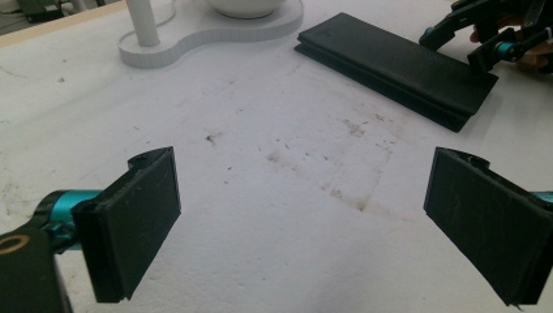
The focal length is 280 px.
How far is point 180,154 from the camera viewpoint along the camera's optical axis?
0.202m

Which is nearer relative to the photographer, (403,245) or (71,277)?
(71,277)

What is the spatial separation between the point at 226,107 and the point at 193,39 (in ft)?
0.362

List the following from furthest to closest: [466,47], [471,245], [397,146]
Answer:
[466,47]
[397,146]
[471,245]

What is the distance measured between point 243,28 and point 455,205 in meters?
0.293

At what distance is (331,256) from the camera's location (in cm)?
16.0

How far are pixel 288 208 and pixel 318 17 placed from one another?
1.013 ft

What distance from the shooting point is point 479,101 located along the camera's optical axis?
24.5cm

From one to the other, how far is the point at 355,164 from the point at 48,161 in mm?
212

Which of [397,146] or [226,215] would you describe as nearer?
[226,215]

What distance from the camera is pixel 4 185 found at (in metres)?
0.174

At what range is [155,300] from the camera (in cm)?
13.7

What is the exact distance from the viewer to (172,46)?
27.6 centimetres

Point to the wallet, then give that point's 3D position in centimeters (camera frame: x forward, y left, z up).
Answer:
(397, 64), at (27.8, -11.9, 9.1)

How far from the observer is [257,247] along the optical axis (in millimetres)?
160

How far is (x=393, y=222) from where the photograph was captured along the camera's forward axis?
178 millimetres

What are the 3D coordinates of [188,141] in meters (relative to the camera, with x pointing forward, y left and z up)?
(0.211, 0.066, 0.011)

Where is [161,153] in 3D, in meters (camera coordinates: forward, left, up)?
(0.094, 0.038, 0.001)
